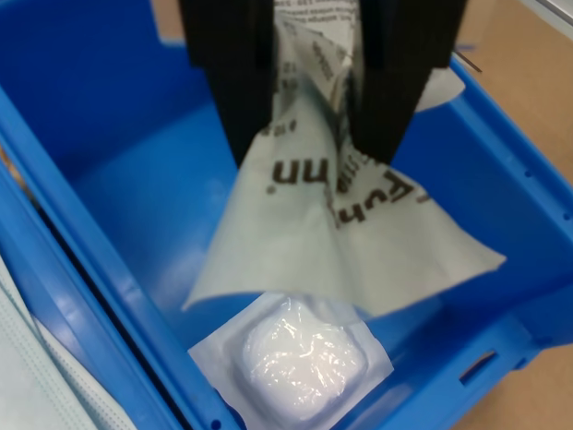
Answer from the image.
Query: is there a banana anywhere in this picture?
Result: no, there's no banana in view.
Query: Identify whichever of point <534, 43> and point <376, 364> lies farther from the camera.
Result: Point <534, 43>.
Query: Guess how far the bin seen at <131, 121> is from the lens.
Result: 31.3 centimetres.
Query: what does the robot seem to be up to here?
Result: it seems to be picking up or dropping off a printed packet over a blue bin.
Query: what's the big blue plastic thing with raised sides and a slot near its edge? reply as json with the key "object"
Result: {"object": "bin"}
